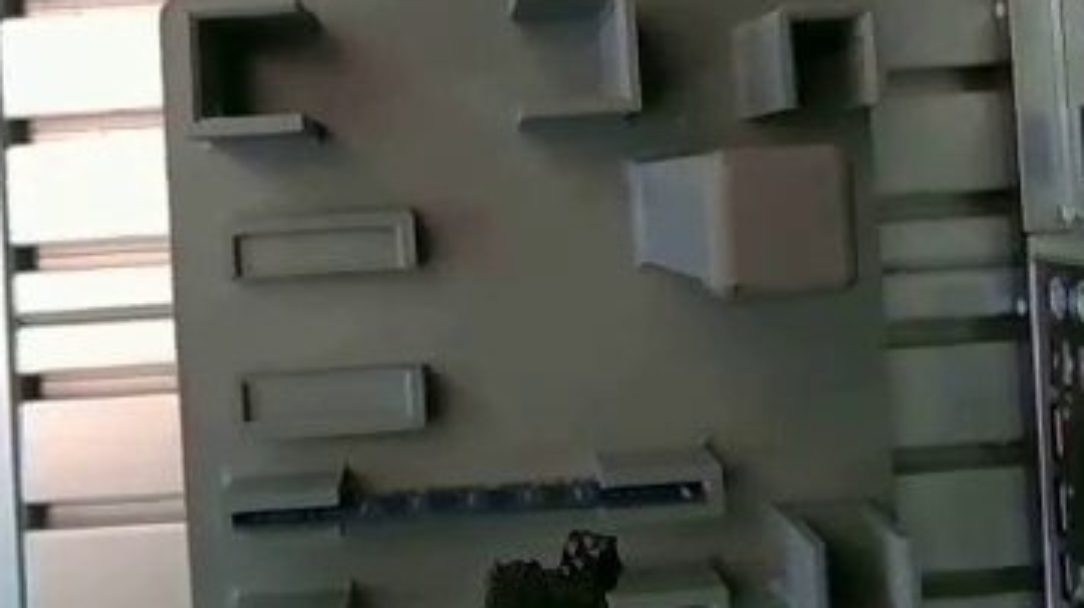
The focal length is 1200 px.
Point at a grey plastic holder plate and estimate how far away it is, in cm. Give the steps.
Pixel: (444, 374)
Opposite edges: (180, 336), (881, 302)
Size in pixels = sqrt((881 - 180)^2 + (336 - 302)^2) = 702 px
Actual size ≈ 21.6 cm
Distance from the camera = focal length * actual size / size in pixels = 1200 * 21.6 / 702 = 36.9 cm
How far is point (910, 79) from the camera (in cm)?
37.9
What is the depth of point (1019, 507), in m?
0.373
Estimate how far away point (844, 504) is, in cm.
36.7
